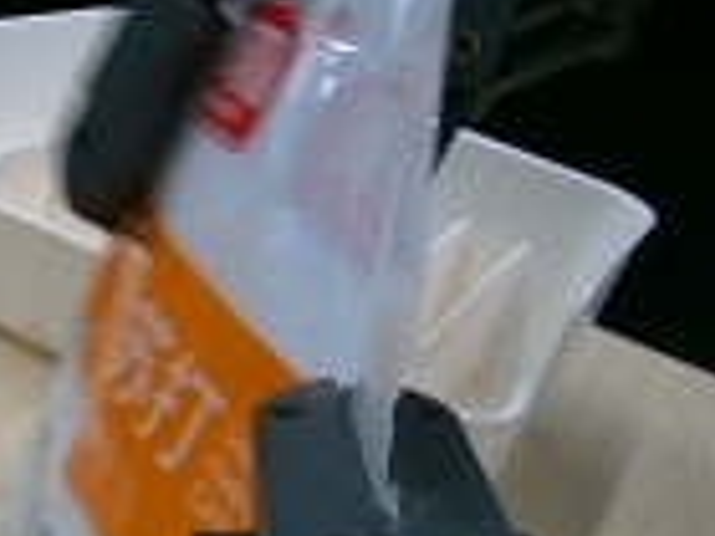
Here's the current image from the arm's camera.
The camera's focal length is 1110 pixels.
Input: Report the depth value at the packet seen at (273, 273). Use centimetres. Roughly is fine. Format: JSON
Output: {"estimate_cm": 15}
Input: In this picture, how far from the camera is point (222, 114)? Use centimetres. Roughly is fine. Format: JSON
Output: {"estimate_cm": 17}
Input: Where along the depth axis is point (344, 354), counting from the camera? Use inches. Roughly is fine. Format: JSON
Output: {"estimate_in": 5}
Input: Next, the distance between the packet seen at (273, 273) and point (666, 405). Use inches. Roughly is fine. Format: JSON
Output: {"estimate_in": 15}
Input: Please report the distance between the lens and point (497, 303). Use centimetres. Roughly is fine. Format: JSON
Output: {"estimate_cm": 42}
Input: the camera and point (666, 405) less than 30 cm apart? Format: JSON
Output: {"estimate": false}
